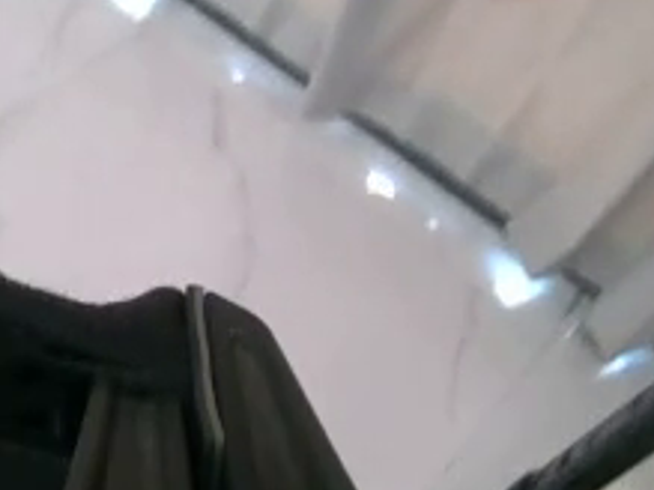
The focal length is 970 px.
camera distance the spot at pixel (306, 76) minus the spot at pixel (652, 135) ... 0.28 metres
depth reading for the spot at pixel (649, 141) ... 1.35 metres
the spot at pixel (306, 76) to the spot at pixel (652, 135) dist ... 0.53 metres
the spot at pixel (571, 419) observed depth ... 1.43 metres
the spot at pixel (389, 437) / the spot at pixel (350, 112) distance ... 0.55 metres
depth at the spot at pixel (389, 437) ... 1.30 metres
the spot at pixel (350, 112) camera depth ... 1.60 metres
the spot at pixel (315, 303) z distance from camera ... 1.39 metres
